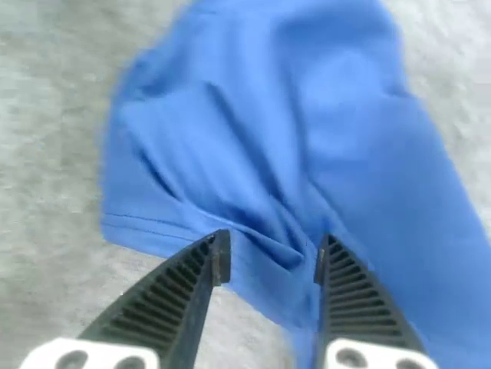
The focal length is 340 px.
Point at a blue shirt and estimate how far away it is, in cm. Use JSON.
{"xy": [268, 137], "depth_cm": 16.3}
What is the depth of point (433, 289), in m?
0.203
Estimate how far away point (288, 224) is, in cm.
17.3
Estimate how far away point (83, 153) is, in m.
0.171
